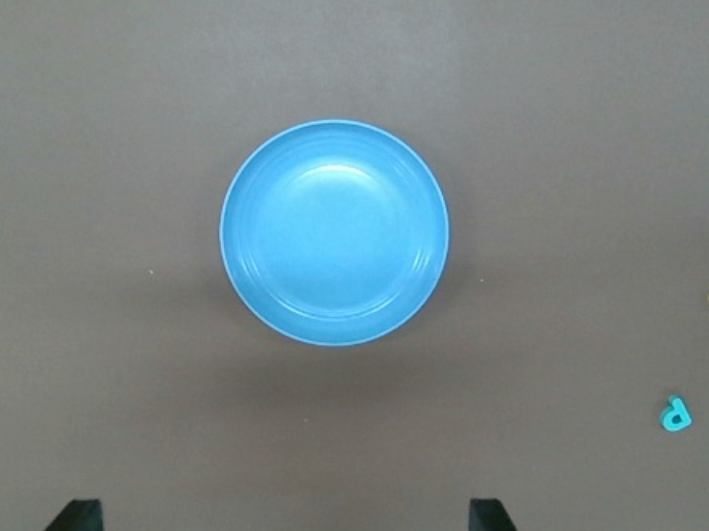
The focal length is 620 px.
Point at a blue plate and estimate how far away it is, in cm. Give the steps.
Location: (333, 232)
Edges: (254, 153), (414, 313)
Size in pixels = sqrt((414 - 254)**2 + (313 - 153)**2) = 226 px
Actual size ~ 19.7 cm
Depth = focal length * actual size / size in pixels = 620 * 19.7 / 226 = 54.0 cm
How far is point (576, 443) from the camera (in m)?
0.602
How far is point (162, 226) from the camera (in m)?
0.560
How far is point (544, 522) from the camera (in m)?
0.619
